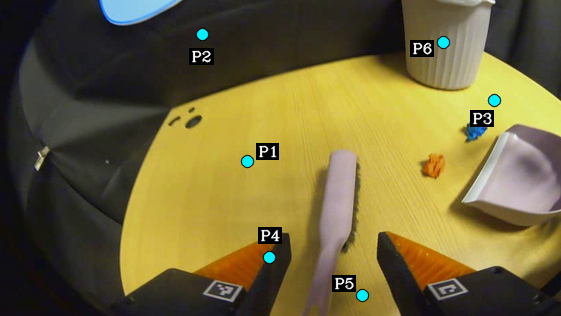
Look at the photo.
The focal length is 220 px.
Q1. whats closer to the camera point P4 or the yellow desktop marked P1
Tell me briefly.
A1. Point P4 is nearer.

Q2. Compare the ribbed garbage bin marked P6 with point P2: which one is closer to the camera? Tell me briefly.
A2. The ribbed garbage bin marked P6 is in front.

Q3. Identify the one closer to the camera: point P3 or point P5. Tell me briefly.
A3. Point P5 is in front.

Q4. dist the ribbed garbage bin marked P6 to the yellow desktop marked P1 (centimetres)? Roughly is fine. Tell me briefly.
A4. approx 46 centimetres

